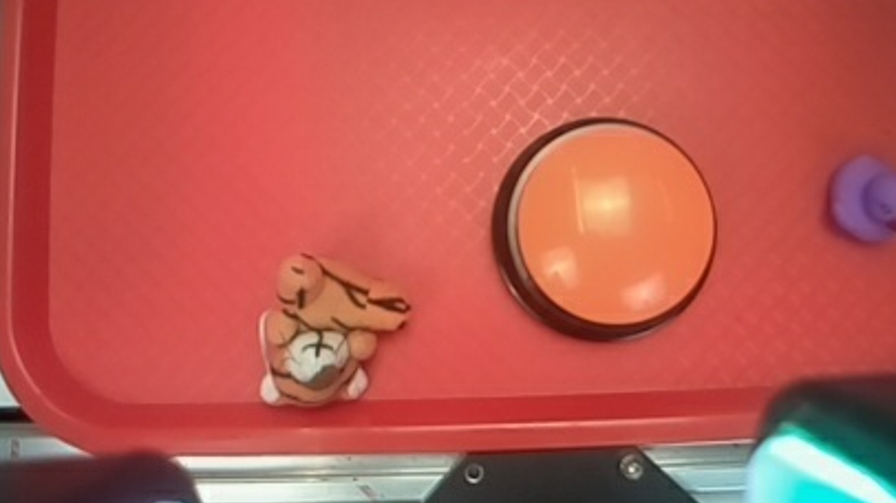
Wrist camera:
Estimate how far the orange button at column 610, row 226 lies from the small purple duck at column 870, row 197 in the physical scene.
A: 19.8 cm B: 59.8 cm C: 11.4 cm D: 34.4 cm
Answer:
C
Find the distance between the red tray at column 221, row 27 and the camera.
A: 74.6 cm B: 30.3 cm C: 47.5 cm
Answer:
B
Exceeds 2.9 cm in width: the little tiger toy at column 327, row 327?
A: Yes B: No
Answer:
A
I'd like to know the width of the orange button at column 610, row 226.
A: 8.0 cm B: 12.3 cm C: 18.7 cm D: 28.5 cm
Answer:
A
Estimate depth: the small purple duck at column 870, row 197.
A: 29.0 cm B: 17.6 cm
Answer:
A
